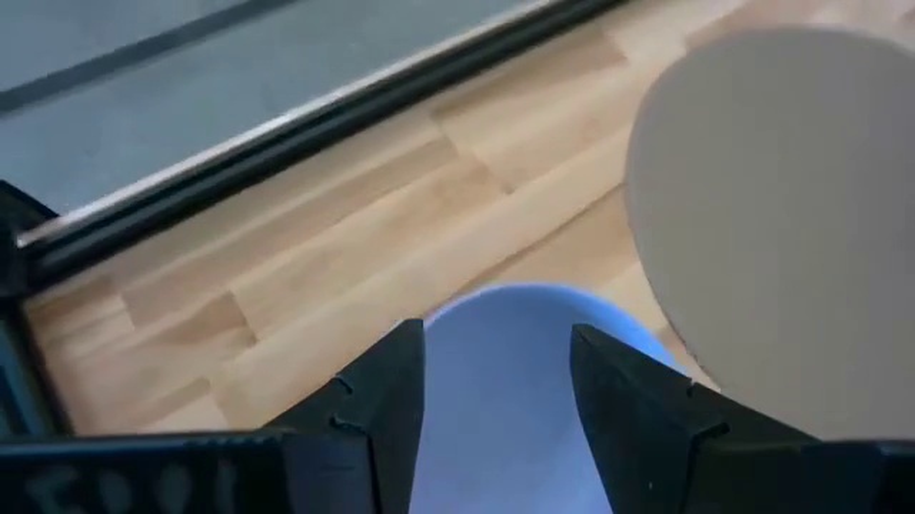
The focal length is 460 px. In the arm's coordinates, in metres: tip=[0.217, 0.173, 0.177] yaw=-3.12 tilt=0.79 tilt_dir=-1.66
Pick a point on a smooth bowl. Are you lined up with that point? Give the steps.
Smooth bowl: pixel (499, 386)
Where the gripper would land, going straight down: (451, 414)
Error right in the picture ≈ 0.025 m
Error up in the picture ≈ 0.014 m
Picture right, in the arm's axes = (cos(yaw), sin(yaw)) = (cos(-3.12), sin(-3.12)) = (-1.000, -0.022)
Picture up, in the arm's axes = (-sin(yaw), cos(yaw)) = (0.022, -1.000)
Move = error right · picture right + error up · picture up = 0.025 · (-1.000, -0.022) + 0.014 · (0.022, -1.000) = (-0.025, -0.015) m
New position = tip + move = (0.217, 0.173) + (-0.025, -0.015) = (0.192, 0.158) m
Distance to move = √((-0.025)² + (-0.015)²) = 0.029 m
Lined up (within 0.02 m)? 0.029 ≥ 0.02, so no
